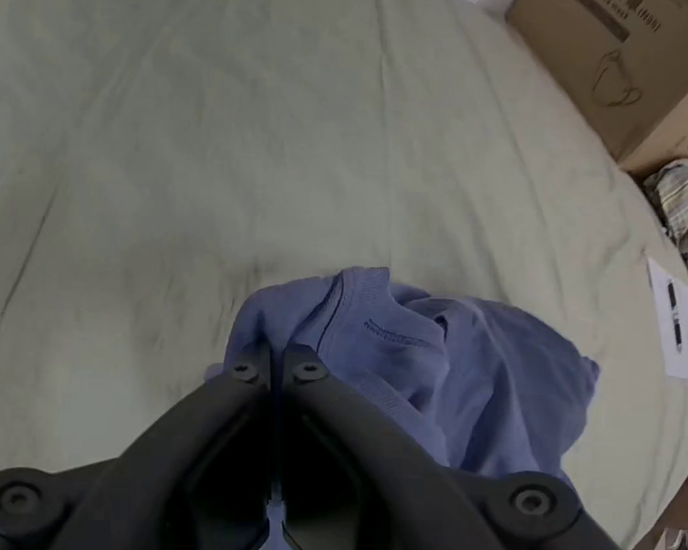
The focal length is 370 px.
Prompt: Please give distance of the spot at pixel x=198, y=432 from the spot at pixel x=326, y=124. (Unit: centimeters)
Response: 32.6cm

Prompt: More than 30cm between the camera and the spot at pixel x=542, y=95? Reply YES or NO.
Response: YES

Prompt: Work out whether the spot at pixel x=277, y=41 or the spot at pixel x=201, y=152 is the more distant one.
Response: the spot at pixel x=277, y=41

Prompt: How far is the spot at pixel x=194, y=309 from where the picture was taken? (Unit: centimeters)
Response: 22.5cm

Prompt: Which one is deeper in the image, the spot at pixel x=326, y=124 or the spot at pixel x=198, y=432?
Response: the spot at pixel x=326, y=124

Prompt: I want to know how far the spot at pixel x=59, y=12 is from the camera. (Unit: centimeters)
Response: 26.8cm

